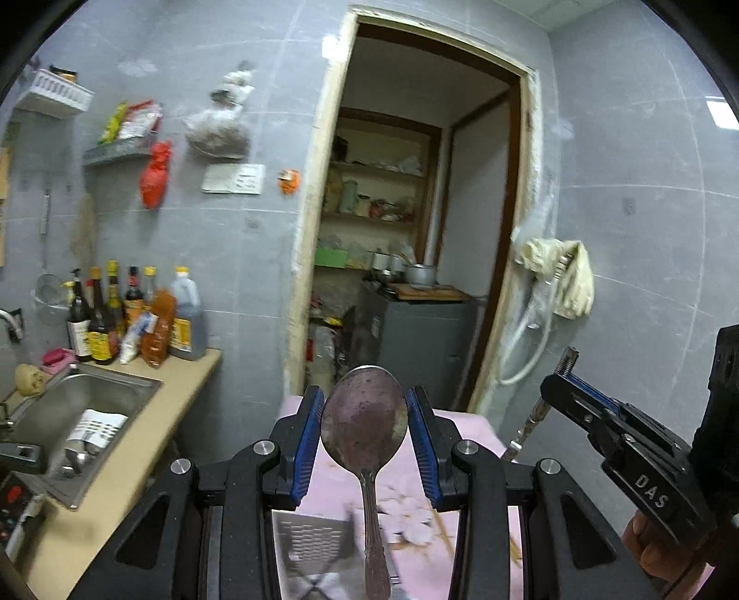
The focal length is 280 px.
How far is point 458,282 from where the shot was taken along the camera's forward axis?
1.62 m

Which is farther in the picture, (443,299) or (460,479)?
(443,299)

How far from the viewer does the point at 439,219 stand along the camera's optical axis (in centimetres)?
190.6

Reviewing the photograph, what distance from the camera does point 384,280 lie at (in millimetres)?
1544

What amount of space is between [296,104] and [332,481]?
0.91 metres

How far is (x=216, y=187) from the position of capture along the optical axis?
642mm

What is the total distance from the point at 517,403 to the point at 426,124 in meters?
1.99

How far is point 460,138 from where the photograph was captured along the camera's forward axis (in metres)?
1.58

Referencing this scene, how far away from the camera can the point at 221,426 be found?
86.0 centimetres

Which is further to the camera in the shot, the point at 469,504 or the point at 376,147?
the point at 376,147

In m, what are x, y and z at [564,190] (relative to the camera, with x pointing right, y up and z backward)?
(0.714, 0.473, -0.752)

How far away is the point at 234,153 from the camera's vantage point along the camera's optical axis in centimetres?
59.7

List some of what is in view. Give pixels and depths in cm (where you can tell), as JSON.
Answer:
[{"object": "steel sink", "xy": [87, 406]}, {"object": "counter", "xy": [151, 443], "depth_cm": 37.3}]

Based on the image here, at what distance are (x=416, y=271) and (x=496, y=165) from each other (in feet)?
2.44

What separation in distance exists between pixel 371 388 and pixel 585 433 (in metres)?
0.89

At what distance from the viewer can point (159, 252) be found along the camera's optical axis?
664 mm

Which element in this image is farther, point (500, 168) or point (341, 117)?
point (341, 117)

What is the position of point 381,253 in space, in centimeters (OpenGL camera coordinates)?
(12.1, 50.5, -205.2)
